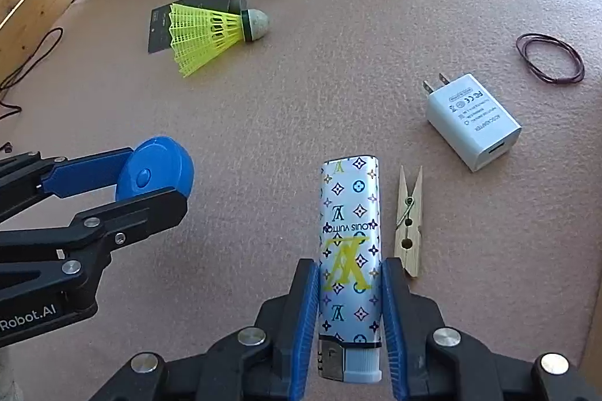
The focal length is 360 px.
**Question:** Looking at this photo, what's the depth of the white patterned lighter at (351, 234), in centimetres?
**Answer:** The distance between the lens and the white patterned lighter at (351, 234) is 11.9 cm.

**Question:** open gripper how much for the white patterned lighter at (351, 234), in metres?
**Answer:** Side to side, the width of the white patterned lighter at (351, 234) is about 0.020 m.

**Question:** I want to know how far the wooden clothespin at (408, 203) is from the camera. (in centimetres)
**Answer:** The depth of the wooden clothespin at (408, 203) is 18.0 cm.

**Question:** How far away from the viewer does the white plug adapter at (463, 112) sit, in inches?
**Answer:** From where the picture was taken, the white plug adapter at (463, 112) is about 7.2 in away.

